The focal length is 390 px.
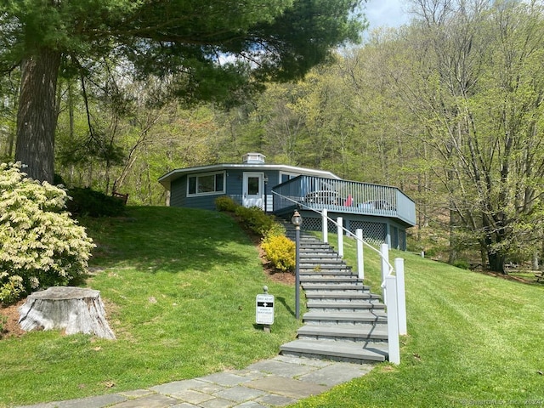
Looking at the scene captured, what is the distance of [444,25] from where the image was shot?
17469 mm

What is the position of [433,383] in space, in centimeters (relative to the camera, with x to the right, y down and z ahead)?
(176, 196, 425)

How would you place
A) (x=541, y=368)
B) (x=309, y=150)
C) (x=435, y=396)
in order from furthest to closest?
(x=309, y=150), (x=541, y=368), (x=435, y=396)

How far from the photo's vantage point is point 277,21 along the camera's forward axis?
922cm

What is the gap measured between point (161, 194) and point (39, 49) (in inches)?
964

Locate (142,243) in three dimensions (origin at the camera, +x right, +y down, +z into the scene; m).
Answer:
(-3.38, 1.03, 10.16)

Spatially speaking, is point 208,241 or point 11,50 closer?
point 11,50

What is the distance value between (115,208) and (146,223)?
1.29 meters

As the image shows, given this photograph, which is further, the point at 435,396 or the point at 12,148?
the point at 12,148

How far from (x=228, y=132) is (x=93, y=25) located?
79.7 ft

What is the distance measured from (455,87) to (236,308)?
14847 mm

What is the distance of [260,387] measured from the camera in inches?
167

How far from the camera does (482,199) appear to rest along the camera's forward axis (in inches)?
599

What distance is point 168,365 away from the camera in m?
4.79

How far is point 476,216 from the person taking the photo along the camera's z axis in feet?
58.2

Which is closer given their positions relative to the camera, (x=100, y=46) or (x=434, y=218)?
(x=100, y=46)

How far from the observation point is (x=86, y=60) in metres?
10.8

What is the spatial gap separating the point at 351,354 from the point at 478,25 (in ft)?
53.7

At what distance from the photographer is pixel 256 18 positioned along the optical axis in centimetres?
719

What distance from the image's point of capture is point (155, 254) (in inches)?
368

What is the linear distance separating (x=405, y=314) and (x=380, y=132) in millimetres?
21689

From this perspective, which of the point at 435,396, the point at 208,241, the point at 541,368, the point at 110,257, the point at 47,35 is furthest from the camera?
the point at 208,241

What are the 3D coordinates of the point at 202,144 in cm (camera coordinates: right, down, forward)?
(-466, -397, 2622)
